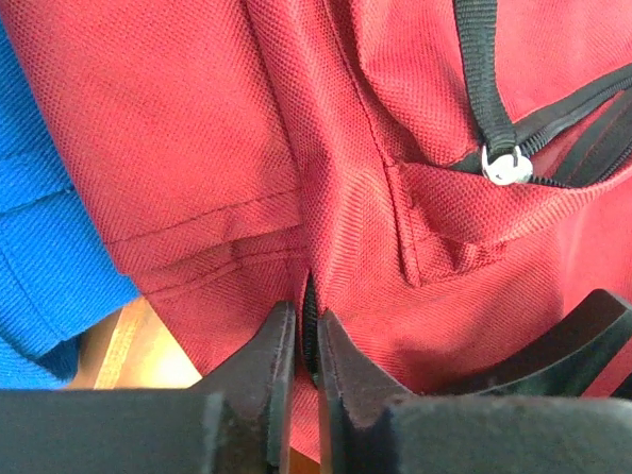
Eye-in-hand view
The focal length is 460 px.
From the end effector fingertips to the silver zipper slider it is 8cm.
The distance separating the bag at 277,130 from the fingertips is 6cm.
